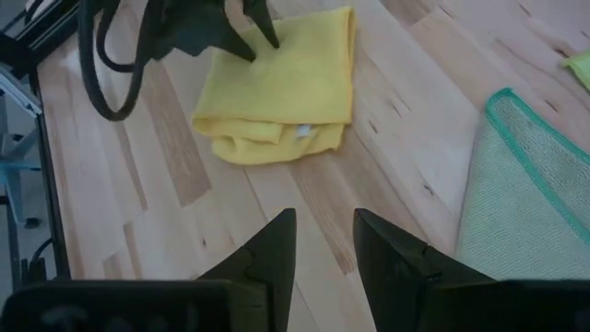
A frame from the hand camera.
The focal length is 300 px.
**Question:** A robot computes the horizontal offset from the teal-stitched hem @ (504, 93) to the white tag @ (304, 128) in image pixels, with x increasing rightward. Is that offset negative or positive?
**Answer:** negative

**Question:** For a person standing opposite the camera and facing it, which side of the teal-stitched hem is the white tag @ (304, 128) on from their point of view, left or right?
**Answer:** right

